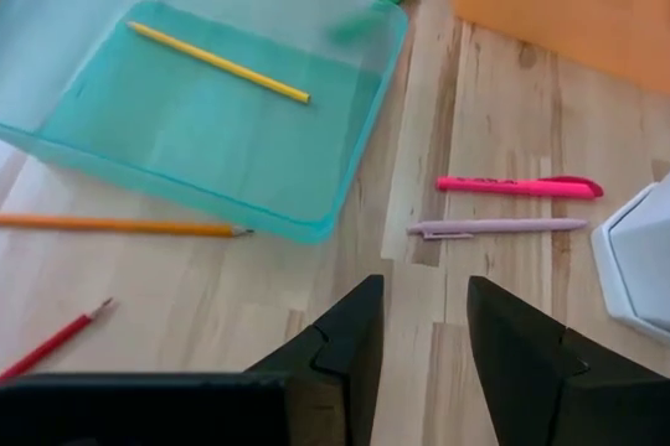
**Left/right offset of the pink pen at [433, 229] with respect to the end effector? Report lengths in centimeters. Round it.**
It's 2 cm to the right.

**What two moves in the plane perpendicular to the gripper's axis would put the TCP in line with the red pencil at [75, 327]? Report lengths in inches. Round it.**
The alignment correction needed for the red pencil at [75, 327] in the gripper frame is 9 in to the left and 4 in down.

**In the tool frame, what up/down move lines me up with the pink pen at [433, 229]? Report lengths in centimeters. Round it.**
The gripper's vertical error to the pink pen at [433, 229], expressed in its own frame, is 5 cm down.

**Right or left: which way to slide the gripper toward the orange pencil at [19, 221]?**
Left, that's it.

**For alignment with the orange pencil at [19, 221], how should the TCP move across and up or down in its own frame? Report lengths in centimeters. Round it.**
Move 27 cm to the left and 3 cm down.

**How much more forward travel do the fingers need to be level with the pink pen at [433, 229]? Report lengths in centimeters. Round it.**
About 19 cm along the axis.

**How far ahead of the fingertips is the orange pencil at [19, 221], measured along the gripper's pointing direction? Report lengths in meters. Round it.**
The orange pencil at [19, 221] is 0.16 m ahead.

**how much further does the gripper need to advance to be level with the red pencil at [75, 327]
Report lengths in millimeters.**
120 mm from the fingertips.

